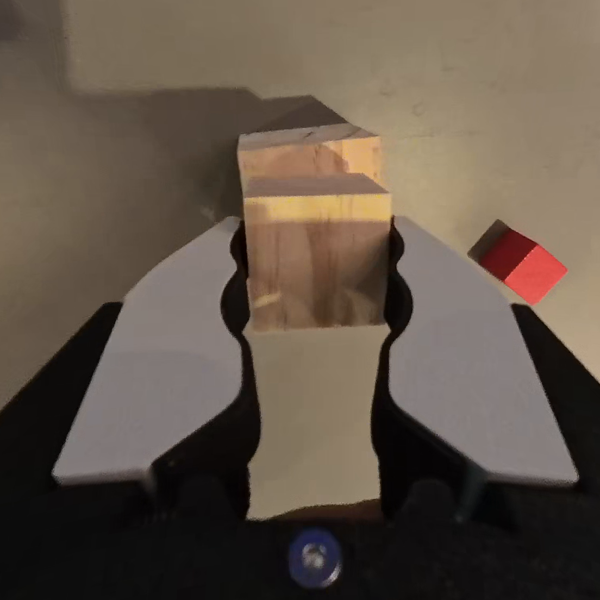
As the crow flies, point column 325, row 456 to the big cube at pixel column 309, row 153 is 20 cm.
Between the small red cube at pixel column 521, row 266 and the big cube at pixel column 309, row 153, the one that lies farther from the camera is the small red cube.
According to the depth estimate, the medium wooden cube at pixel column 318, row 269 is 12 cm from the camera.
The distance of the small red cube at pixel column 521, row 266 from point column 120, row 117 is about 20 cm.
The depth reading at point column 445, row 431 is 7 cm.
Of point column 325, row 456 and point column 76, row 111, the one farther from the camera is point column 325, row 456.
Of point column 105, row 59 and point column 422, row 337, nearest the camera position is point column 422, row 337.
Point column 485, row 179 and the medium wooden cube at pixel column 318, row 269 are 14 cm apart.
